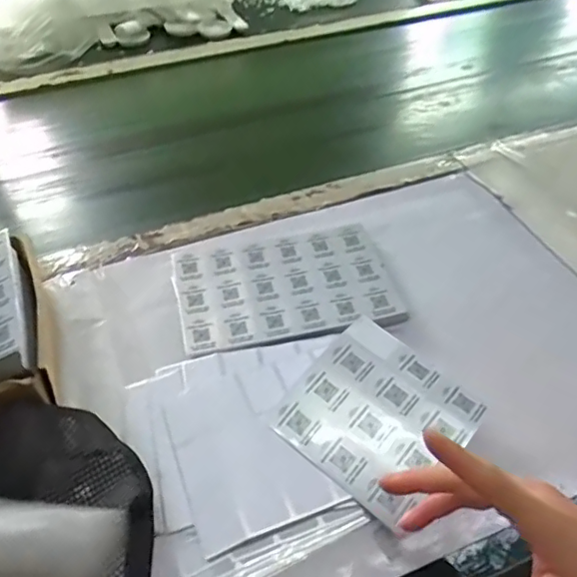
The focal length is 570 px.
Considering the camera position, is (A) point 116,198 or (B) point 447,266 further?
(A) point 116,198

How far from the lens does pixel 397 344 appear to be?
48.2 centimetres

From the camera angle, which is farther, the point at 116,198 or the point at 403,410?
the point at 116,198

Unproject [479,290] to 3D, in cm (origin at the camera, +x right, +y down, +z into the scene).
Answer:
(21.5, 0.3, 63.6)

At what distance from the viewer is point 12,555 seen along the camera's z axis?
233 millimetres

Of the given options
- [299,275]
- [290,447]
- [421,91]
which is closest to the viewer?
[290,447]

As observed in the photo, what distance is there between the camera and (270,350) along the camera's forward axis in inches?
19.58

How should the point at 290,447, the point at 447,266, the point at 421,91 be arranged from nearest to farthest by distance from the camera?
the point at 290,447
the point at 447,266
the point at 421,91

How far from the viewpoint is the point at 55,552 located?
0.24 meters

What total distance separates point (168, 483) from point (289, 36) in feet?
2.47

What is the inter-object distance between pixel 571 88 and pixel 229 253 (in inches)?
26.81

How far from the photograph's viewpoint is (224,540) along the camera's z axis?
39.6 centimetres

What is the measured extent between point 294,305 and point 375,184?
0.23 metres

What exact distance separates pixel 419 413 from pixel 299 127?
0.53 metres

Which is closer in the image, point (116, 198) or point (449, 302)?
point (449, 302)

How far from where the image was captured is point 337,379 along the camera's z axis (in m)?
0.46

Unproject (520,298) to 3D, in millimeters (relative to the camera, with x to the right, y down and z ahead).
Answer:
(244, 11, 595)

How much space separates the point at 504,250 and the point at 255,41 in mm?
543

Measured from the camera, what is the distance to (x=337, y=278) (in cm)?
55.4

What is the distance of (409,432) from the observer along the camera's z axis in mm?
430

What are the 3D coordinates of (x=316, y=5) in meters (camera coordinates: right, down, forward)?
(0.053, -0.525, 1.050)

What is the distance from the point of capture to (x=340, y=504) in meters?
0.41

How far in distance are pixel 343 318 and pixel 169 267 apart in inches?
7.24
